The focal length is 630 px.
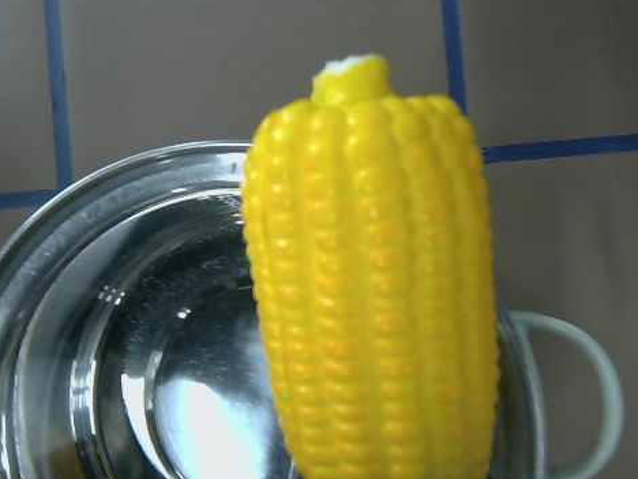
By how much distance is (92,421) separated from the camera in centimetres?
32.6

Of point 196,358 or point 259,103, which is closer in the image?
point 196,358

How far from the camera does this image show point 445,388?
0.401ft

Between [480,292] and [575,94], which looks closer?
[480,292]

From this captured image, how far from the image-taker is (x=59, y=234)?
27.4cm

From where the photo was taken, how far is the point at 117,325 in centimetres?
33.4

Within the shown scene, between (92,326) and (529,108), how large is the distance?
0.901 feet

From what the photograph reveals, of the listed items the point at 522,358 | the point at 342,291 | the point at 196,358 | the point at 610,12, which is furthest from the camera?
the point at 610,12

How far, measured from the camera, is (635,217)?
36.8 centimetres

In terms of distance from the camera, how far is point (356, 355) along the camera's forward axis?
0.395 feet

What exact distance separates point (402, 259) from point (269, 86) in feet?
0.95

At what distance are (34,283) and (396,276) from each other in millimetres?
213

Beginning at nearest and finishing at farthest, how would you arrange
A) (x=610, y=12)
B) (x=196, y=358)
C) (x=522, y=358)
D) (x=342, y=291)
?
(x=342, y=291) < (x=522, y=358) < (x=196, y=358) < (x=610, y=12)

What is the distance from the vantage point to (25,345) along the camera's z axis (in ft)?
0.95

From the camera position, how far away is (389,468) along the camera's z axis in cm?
12.4

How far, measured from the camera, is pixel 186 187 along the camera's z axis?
10.76 inches

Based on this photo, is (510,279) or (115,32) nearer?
(510,279)

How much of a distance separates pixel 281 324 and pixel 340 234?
0.077 ft

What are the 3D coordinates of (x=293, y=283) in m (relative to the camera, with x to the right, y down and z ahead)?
(-0.005, 0.008, 0.123)

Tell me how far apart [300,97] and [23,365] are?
212 mm

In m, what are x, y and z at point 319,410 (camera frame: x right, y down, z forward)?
(0.000, 0.034, 0.125)

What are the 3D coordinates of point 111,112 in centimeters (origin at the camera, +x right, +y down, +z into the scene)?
(-12.7, -7.8, 39.5)

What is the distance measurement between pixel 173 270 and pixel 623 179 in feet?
0.87
